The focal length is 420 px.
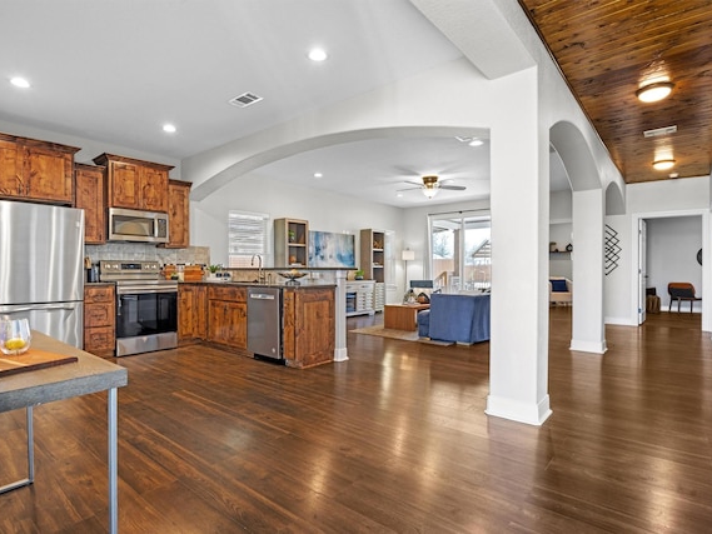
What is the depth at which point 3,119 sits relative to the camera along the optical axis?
15.2 ft

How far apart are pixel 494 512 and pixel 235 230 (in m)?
6.36

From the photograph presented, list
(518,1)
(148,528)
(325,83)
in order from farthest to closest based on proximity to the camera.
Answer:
(325,83) → (518,1) → (148,528)

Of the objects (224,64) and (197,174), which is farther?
(197,174)

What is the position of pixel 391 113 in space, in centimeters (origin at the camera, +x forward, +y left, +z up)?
(386, -32, 142)

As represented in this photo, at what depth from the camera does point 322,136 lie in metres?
4.46

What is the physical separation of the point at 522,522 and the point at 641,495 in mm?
700

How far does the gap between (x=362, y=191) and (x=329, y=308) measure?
4901mm

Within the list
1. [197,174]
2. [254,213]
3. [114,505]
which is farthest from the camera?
[254,213]

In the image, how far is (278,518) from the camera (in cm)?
182

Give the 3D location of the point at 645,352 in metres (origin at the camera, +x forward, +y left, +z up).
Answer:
(5.45, -3.69, -1.09)

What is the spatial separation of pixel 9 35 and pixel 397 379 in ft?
13.8

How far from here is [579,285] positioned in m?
5.57

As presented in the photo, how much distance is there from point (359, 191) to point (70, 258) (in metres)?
5.88

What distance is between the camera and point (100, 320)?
16.5ft

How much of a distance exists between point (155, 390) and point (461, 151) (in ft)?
16.5

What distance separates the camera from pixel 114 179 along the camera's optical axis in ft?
17.4

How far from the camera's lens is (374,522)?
180cm

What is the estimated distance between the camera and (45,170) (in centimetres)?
467

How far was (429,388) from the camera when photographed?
12.4ft

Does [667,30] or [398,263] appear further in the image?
[398,263]

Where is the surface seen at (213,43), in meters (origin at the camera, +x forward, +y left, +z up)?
(3.18, 1.10, 1.72)

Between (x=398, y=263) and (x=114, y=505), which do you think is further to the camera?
(x=398, y=263)
